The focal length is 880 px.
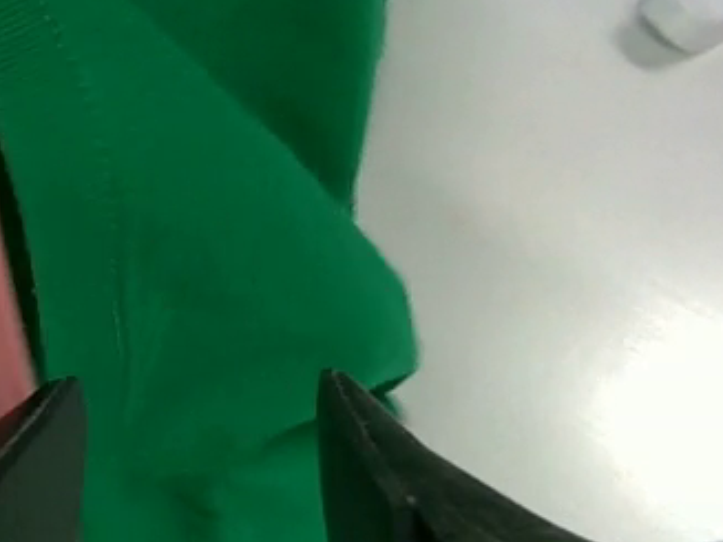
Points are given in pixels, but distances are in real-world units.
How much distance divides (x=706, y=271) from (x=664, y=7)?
0.118 m

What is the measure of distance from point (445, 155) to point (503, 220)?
42 mm

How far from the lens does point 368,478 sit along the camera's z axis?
9.9cm

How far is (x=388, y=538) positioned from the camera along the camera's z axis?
0.282ft

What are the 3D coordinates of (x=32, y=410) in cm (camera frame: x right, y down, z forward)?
(-4.7, 2.0, 11.9)

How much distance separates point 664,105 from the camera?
0.415 meters

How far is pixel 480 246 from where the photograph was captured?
401 millimetres

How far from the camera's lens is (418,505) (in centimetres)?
9.0

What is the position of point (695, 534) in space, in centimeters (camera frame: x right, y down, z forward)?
(12.6, 10.1, 35.3)

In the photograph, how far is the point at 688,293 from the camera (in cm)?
38.5

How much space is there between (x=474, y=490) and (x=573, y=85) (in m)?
0.355

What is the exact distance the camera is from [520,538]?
0.271ft

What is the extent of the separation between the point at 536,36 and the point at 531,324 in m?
0.143

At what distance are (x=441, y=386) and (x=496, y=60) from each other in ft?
0.528

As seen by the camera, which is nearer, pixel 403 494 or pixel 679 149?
pixel 403 494

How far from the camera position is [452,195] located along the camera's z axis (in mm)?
411

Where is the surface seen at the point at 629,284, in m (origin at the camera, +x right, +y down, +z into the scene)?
(0.111, 0.006, 0.389)

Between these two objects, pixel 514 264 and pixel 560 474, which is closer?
pixel 560 474

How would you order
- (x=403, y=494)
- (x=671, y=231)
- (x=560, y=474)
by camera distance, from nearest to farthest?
(x=403, y=494)
(x=560, y=474)
(x=671, y=231)

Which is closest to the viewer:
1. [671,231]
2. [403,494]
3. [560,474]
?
[403,494]

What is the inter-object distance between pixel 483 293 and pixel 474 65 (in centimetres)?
11.5

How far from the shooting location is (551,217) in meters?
0.402
